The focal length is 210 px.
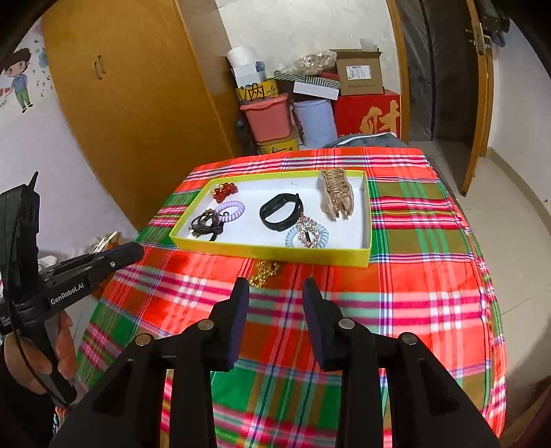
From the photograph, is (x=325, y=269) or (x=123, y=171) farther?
(x=123, y=171)

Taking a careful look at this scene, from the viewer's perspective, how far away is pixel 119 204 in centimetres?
99.3

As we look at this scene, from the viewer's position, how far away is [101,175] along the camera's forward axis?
33.06 inches

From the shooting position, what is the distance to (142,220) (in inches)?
42.69

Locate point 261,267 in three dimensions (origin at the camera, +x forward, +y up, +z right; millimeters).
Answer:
(258, -44, -15)

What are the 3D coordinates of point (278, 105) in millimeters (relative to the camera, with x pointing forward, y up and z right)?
(847, 575, 21)

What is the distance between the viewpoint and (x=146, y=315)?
0.794ft

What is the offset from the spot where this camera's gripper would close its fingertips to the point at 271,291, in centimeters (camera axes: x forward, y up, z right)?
(10.2, -3.1, -0.4)

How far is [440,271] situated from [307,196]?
0.225m

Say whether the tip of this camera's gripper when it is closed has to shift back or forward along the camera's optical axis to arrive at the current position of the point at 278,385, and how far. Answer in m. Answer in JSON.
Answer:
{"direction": "forward", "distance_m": 0.027}

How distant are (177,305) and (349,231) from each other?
24.5 centimetres

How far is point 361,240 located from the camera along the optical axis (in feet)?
0.812

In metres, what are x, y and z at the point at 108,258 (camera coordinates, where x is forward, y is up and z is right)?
(0.150, -0.025, -0.152)

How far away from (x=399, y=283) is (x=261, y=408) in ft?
0.612

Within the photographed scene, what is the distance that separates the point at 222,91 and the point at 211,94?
0.129m

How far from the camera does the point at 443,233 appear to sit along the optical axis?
214 mm

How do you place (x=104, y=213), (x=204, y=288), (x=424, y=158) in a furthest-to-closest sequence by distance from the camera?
(x=104, y=213), (x=424, y=158), (x=204, y=288)

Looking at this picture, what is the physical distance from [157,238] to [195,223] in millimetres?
99

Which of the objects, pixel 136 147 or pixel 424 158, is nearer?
pixel 424 158

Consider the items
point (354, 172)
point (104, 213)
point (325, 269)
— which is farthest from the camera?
point (104, 213)

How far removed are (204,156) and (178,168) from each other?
0.142 meters

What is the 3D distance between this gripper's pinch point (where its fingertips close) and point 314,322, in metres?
0.046

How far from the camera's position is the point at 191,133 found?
718 millimetres

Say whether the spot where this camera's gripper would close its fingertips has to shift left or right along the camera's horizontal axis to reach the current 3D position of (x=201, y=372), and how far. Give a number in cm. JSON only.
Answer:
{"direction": "left", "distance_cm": 2.4}

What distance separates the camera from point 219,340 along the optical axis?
7.2cm

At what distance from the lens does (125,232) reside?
3.556 ft

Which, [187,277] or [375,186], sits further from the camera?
[375,186]
